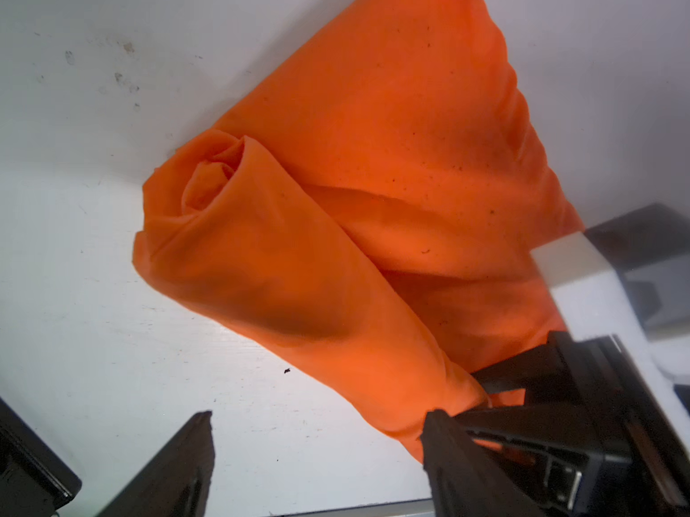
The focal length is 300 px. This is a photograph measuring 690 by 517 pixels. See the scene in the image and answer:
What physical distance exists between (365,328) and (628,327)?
0.100 meters

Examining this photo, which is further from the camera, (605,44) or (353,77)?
(605,44)

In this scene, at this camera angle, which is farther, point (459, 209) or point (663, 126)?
point (663, 126)

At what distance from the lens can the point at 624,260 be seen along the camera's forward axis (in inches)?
4.86

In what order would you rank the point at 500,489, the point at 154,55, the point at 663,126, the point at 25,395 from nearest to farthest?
the point at 500,489
the point at 154,55
the point at 25,395
the point at 663,126

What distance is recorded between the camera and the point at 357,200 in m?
0.176

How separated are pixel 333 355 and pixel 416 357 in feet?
0.143

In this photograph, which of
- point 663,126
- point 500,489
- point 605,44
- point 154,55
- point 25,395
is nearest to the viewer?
point 500,489

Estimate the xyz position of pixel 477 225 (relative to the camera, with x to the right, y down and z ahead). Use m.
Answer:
(0.085, -0.020, 0.202)

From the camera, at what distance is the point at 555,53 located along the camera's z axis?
212mm

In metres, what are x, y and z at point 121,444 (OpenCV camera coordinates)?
(-0.153, 0.119, 0.195)

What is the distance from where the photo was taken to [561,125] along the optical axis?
8.98 inches

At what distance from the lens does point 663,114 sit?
0.257 metres

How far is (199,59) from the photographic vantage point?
0.151 metres

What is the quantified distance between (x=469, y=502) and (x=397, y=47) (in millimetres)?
181

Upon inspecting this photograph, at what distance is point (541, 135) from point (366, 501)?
319 mm

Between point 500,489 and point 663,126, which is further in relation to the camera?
point 663,126

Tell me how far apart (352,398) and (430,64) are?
0.578ft

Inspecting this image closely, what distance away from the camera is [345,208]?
0.174 meters

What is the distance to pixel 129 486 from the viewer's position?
6.2cm

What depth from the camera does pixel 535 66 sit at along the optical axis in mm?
209

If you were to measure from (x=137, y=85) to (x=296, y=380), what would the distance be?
7.76 inches

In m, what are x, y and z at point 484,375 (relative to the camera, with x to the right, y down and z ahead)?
(0.087, 0.069, 0.197)
